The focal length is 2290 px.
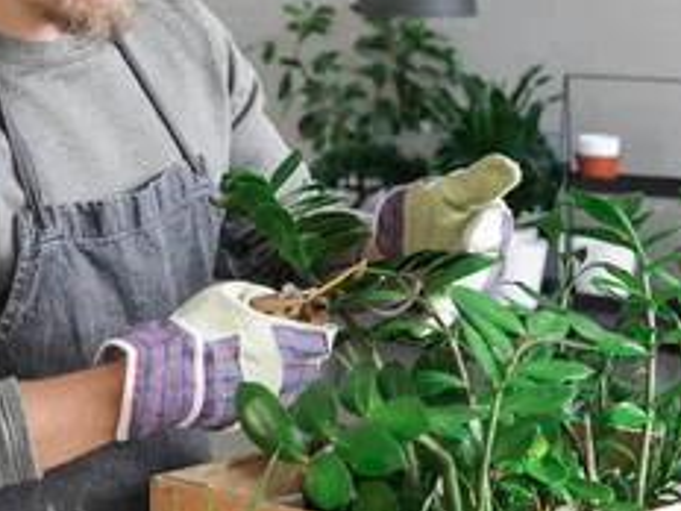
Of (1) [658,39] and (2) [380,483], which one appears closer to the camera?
(2) [380,483]

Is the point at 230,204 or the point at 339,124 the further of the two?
the point at 339,124

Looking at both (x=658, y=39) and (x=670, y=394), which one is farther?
(x=658, y=39)

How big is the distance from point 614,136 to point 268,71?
94 cm

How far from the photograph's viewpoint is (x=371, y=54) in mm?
4882

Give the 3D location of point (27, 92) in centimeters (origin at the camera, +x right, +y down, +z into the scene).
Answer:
(-30, -16, 221)

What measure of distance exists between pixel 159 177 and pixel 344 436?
0.59 metres

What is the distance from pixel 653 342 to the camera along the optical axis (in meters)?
1.95

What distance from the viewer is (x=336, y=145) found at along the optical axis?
4.72 metres

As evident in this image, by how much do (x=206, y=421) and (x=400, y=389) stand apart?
184 mm

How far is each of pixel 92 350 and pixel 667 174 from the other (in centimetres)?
246

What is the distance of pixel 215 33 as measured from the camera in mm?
2425

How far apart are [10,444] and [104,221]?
1.17 feet

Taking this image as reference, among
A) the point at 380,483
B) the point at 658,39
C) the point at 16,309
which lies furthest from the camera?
the point at 658,39

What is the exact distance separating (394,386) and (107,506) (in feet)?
1.50

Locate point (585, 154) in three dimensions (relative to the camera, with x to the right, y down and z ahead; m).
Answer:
(0.45, -0.19, 4.33)

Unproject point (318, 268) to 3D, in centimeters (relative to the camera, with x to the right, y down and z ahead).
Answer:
(-2, 1, 221)

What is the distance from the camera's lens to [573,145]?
453 cm

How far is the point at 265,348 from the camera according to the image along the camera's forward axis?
74.5 inches

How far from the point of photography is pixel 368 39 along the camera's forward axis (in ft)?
15.5

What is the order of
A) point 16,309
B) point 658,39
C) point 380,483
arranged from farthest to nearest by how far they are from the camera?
point 658,39 → point 16,309 → point 380,483

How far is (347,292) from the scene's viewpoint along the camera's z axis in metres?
2.00

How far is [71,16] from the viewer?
6.94 feet
